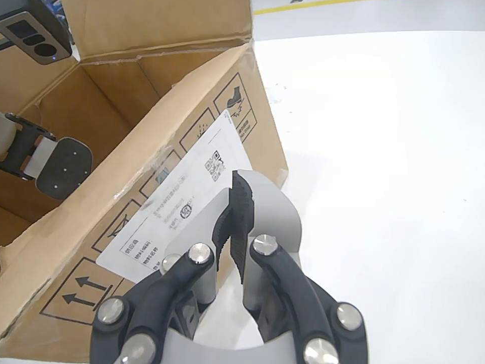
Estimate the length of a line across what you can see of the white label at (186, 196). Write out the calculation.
Physical size ≈ 12.6 cm
Edges: (120, 275), (238, 137)
Size in the image = √((238 - 120)² + (275 - 137)²) = 182 px
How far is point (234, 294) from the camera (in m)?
0.232
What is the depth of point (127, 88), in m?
0.308
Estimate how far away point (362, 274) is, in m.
0.205
